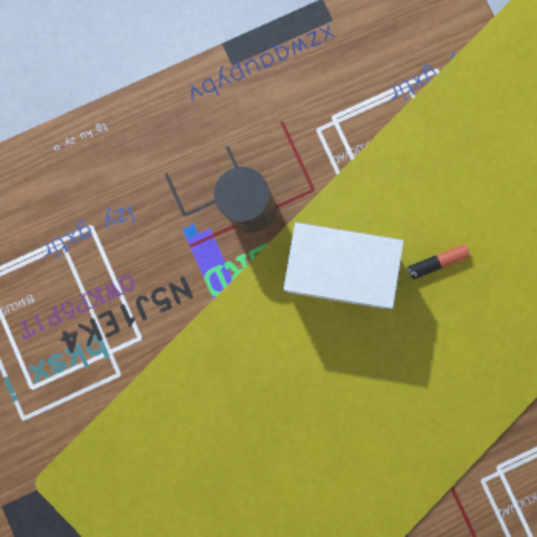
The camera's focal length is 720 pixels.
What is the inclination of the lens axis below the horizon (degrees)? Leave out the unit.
84

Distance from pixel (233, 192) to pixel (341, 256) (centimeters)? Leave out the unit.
8.1

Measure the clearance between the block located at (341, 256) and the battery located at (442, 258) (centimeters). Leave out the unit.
1.0

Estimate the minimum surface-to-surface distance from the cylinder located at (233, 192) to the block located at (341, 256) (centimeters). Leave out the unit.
2.2

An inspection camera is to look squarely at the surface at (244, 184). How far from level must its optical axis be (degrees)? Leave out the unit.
90

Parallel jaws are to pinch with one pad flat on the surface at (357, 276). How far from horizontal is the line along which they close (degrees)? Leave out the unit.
90

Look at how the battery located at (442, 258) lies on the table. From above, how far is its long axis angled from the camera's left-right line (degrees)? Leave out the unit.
21

